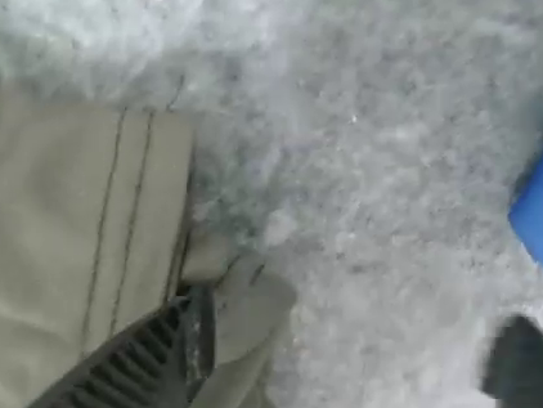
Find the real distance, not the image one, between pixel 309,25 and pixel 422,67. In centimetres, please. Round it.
about 3 centimetres
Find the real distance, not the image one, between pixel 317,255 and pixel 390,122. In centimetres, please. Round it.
about 4 centimetres
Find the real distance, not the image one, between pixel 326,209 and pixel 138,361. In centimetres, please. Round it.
about 8 centimetres
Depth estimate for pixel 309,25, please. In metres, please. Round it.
about 0.15 metres
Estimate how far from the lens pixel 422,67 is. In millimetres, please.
about 155 millimetres
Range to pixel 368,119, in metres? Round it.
about 0.16 metres
